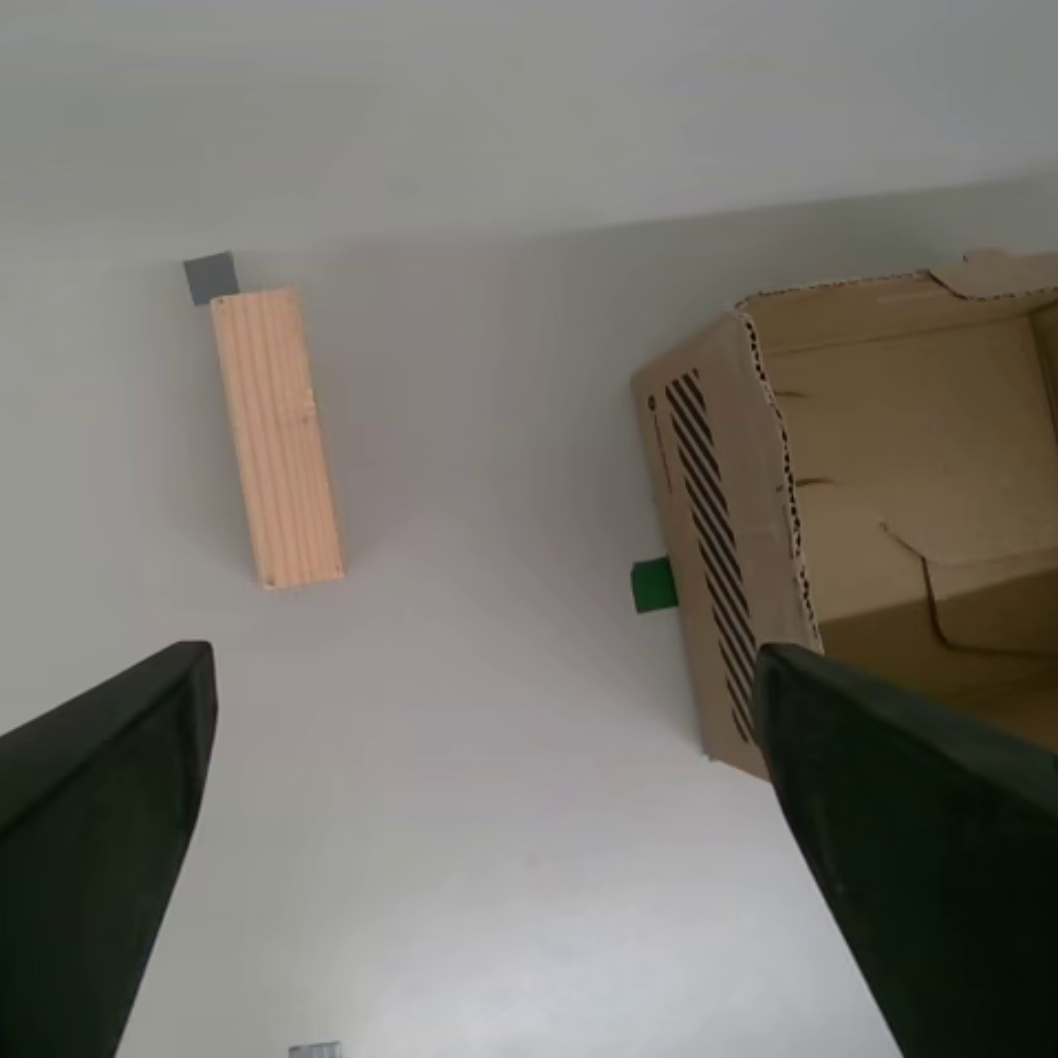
**Teleop here, how wide is the wooden block so I can set the jaws in cm?**
roughly 3.4 centimetres

**How far is the wooden block from me, looking through this camera in cm?**
roughly 35.5 centimetres

**How long is the wooden block from one end to the other in cm?**
roughly 12.1 centimetres

